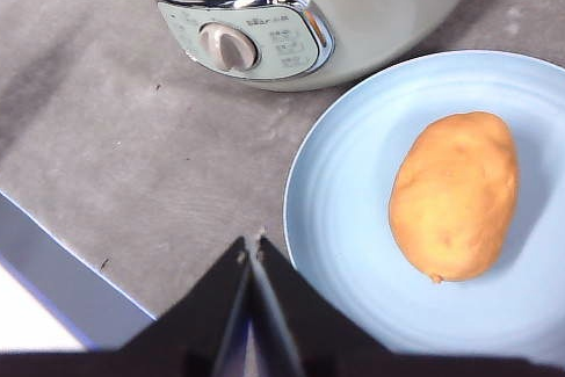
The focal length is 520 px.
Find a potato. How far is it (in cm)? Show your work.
Pixel: (453, 202)
Opposite edges: (433, 279), (475, 112)
Apparent span = √((475 − 433)² + (279 − 112)²) = 172 px
True span ≈ 9.2 cm
Distance = focal length × true span / apparent span = 520 × 9.2 / 172 = 27.8 cm
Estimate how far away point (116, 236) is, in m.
0.40
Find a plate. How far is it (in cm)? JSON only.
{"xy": [540, 306], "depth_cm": 27.2}
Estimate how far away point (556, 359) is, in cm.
25.3
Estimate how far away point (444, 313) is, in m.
0.29
